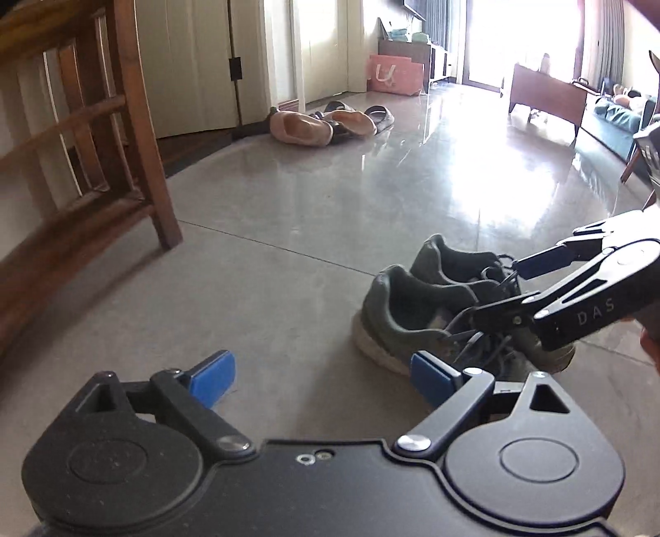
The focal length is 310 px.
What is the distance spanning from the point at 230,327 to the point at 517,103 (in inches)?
85.73

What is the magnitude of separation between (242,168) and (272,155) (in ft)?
0.333

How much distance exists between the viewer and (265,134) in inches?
37.00

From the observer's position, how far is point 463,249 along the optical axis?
0.459m

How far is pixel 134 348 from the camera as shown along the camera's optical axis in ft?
1.047

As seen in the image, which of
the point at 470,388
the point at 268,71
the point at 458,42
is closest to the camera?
the point at 470,388

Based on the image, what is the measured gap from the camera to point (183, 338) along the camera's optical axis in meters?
0.334

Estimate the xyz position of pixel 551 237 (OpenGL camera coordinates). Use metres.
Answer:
(0.442, 0.088, -0.496)

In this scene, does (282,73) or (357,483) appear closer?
(357,483)

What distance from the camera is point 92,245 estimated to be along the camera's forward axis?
1.027 feet

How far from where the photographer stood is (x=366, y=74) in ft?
5.350

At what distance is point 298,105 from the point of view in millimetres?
1159

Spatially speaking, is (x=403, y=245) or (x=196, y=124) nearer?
(x=403, y=245)

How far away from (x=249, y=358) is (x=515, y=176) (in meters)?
0.820

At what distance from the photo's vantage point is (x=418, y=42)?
5.088 ft

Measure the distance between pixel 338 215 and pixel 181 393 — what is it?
0.475 m

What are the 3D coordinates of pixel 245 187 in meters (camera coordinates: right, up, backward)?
(-0.185, 0.203, -0.622)

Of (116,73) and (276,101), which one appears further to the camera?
(276,101)

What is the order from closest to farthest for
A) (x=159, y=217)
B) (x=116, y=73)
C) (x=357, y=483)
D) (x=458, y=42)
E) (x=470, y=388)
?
(x=357, y=483) < (x=470, y=388) < (x=116, y=73) < (x=159, y=217) < (x=458, y=42)

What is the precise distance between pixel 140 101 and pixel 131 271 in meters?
0.266

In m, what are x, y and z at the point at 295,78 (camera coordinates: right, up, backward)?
(-0.155, 0.872, -1.102)

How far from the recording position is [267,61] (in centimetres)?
91.3

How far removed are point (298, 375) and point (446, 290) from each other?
0.558ft
